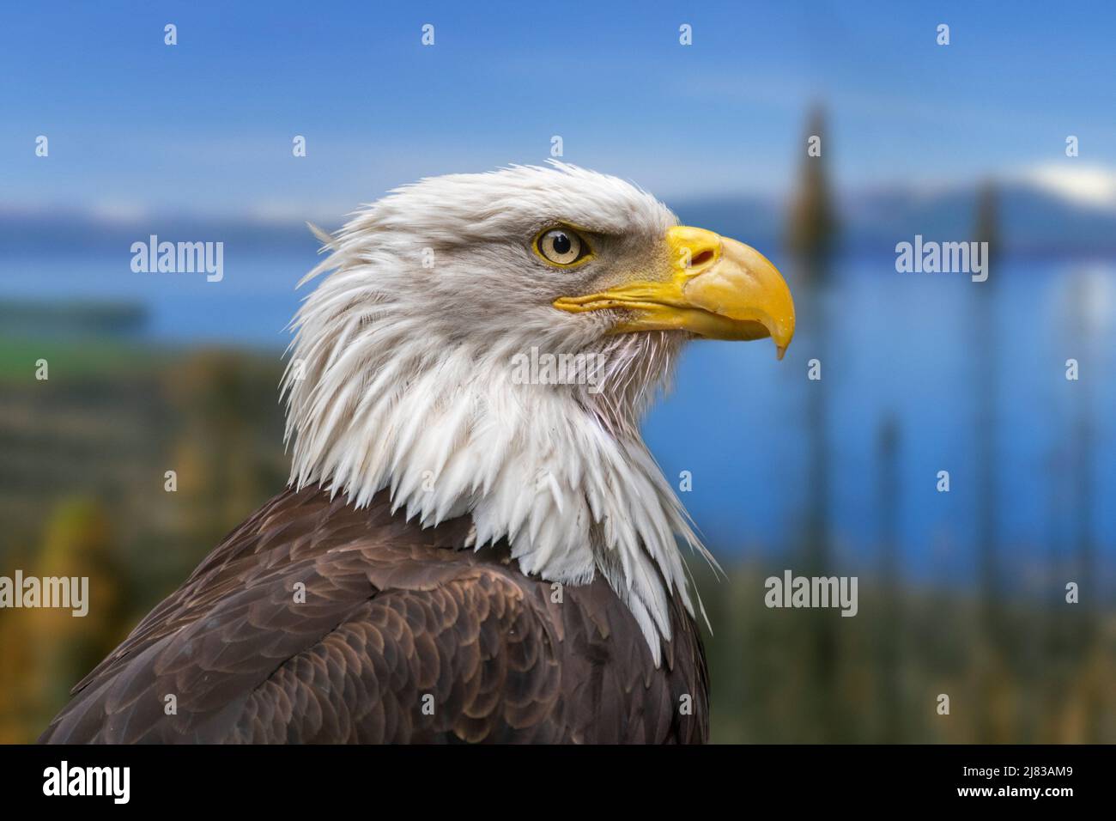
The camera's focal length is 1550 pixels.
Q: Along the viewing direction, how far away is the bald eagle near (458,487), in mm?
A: 470 millimetres
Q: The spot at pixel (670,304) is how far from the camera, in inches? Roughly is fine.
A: 19 inches
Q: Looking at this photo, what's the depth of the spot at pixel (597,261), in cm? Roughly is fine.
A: 49 centimetres
